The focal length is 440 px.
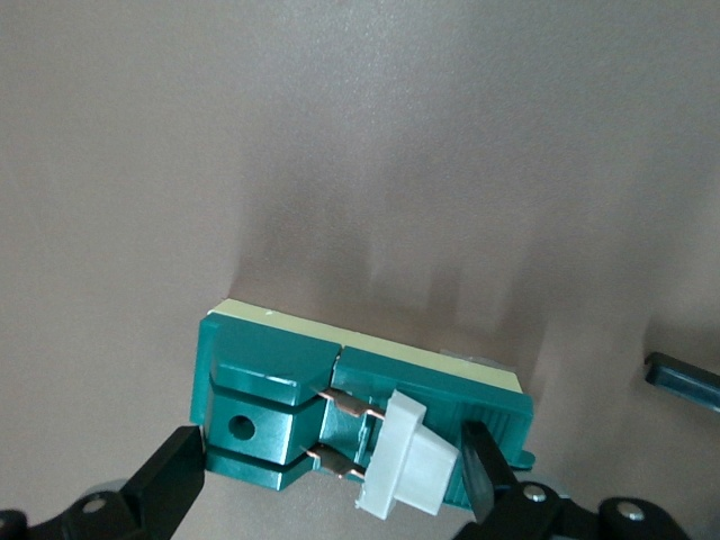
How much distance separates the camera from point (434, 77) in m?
0.148

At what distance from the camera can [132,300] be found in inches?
7.21

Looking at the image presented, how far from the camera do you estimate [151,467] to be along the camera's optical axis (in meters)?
0.119

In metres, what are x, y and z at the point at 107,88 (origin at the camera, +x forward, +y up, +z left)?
(0.165, 0.070, 0.098)

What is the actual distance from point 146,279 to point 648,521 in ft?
0.595

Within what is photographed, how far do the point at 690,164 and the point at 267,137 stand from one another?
14.6 cm

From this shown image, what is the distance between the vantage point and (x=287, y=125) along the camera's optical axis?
158 mm

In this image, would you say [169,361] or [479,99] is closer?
[479,99]

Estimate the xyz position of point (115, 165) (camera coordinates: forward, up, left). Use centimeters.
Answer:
(17.1, 4.2, 9.8)

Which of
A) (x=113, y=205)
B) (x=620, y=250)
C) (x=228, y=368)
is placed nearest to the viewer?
(x=228, y=368)

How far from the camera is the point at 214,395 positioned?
0.431 ft

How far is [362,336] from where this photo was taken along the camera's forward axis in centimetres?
16.6

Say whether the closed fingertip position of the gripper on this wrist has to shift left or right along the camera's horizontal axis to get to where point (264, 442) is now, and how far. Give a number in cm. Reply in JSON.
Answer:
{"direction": "left", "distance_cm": 1.9}

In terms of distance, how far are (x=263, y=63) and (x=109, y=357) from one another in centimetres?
14.0

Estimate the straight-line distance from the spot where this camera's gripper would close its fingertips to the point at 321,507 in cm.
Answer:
5.4

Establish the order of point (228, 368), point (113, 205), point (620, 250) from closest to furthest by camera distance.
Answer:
1. point (228, 368)
2. point (620, 250)
3. point (113, 205)

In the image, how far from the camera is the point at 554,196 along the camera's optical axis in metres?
0.151

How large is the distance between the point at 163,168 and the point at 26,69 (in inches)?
2.58

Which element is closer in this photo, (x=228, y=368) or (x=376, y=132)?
(x=228, y=368)

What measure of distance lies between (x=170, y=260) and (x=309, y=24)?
104 millimetres

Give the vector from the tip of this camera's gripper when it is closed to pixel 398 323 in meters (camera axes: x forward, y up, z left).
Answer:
(0.005, 0.040, -0.025)

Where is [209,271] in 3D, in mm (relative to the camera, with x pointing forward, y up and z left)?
(175, 0, 62)

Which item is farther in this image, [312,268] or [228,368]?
[312,268]

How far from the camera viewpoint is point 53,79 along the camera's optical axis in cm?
16.7

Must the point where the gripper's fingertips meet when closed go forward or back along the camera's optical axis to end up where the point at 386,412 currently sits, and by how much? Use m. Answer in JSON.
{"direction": "back", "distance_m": 0.035}

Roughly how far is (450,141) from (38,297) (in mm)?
186

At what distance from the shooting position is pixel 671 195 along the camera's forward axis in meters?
0.146
